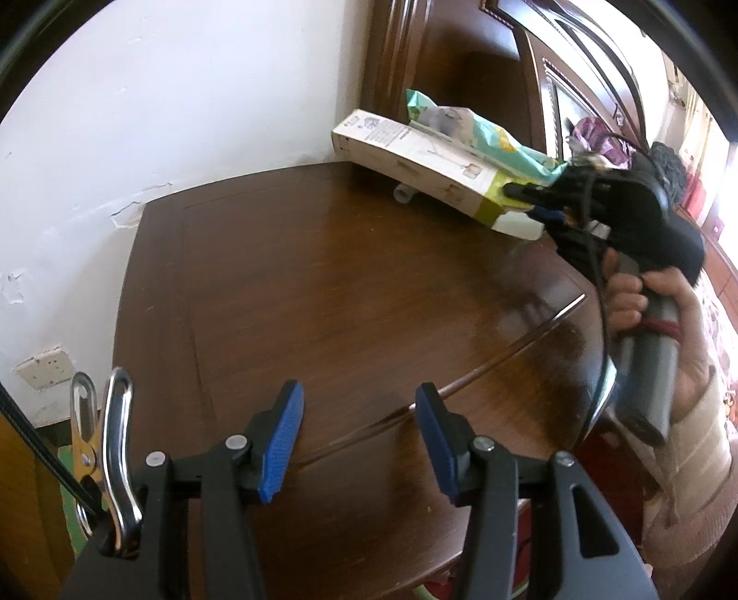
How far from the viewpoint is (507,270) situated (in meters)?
0.221

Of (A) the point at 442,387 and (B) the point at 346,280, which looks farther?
(B) the point at 346,280

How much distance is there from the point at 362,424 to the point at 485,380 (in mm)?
74

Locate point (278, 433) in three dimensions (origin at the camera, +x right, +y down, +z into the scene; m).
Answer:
(-0.025, 0.038, 0.084)

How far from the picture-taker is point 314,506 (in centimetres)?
9.6

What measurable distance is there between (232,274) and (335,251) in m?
0.077

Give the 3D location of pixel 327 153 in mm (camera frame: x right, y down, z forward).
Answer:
(-40, -218, 336)

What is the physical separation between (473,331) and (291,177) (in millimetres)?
267

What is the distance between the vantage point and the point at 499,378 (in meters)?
0.148

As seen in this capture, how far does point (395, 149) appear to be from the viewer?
241 millimetres

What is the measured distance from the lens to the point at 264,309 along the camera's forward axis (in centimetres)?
16.3

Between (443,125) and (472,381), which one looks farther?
(443,125)

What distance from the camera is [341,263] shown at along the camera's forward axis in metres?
0.200

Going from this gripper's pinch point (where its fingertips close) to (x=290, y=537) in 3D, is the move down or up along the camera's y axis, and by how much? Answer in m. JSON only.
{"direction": "down", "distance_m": 0.055}

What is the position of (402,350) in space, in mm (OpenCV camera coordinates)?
(25, 19, 154)

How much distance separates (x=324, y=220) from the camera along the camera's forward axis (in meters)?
0.239

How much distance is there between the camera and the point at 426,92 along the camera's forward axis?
11.33 inches

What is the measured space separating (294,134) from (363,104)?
0.096 meters

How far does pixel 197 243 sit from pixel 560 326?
0.303 m

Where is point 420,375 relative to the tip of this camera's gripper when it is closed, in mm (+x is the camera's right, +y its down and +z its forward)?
(34, -3, 14)

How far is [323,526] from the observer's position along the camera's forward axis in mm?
91

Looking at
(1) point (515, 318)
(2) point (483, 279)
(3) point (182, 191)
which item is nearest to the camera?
(1) point (515, 318)

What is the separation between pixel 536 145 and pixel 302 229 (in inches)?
12.50

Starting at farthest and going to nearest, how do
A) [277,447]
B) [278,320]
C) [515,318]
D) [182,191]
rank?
[182,191]
[515,318]
[278,320]
[277,447]

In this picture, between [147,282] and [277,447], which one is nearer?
[277,447]

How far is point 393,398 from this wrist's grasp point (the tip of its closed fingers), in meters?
0.019

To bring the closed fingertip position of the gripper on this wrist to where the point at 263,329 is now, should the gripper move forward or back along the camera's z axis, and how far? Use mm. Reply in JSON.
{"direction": "forward", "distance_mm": 23}
